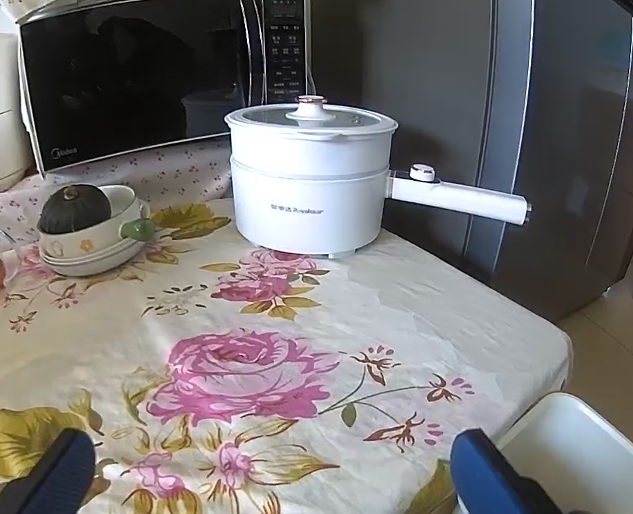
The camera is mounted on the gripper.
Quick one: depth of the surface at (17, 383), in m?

0.335 m

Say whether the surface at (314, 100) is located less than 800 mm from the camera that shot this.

yes

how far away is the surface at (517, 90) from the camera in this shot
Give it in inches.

20.6 in

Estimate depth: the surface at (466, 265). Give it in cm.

69.8 cm

